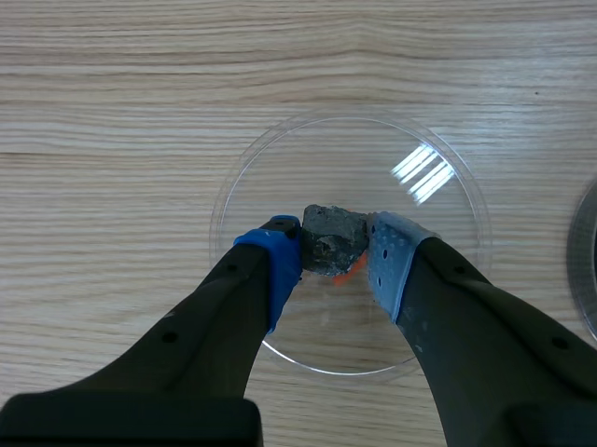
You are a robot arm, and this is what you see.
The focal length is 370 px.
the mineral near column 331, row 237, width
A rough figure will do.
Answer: 25 mm
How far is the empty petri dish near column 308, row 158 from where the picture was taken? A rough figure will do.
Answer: 138 mm
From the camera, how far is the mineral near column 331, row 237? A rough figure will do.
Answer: 136 mm
